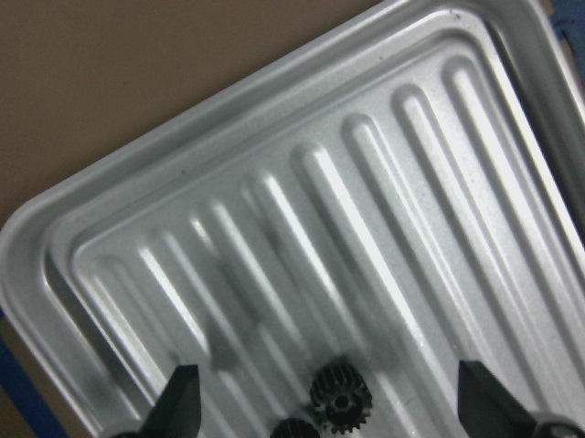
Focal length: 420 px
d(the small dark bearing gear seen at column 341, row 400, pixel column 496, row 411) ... 2 inches
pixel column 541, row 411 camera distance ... 7 inches
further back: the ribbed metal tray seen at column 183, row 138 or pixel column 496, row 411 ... The ribbed metal tray seen at column 183, row 138
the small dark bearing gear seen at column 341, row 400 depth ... 6 inches
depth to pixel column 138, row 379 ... 6 inches
